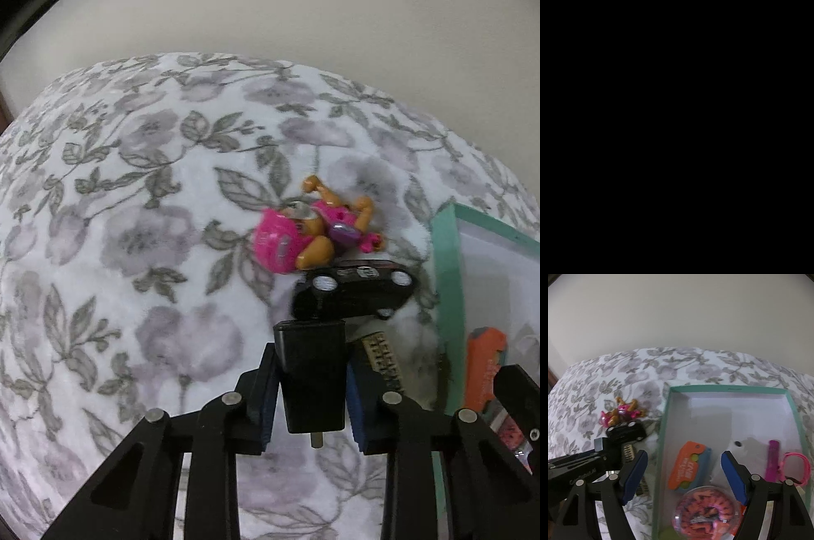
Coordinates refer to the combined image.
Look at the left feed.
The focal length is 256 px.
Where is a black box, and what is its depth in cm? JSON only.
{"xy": [312, 374], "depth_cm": 10.3}
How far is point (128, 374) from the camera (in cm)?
11.7
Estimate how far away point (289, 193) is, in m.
0.171
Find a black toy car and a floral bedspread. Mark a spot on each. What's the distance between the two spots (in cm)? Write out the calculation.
Black toy car: pixel (353, 291), depth ≈ 12.8 cm
Floral bedspread: pixel (114, 232), depth ≈ 13.8 cm
Difference in the image plane ≈ 16.2 cm
Depth difference = 13.8 − 12.8 = 1.0 cm
Distance = √(difference in the image plane² + depth difference²) = √(16.2² + 1.0²) = 16.2 cm
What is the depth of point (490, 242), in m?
0.196
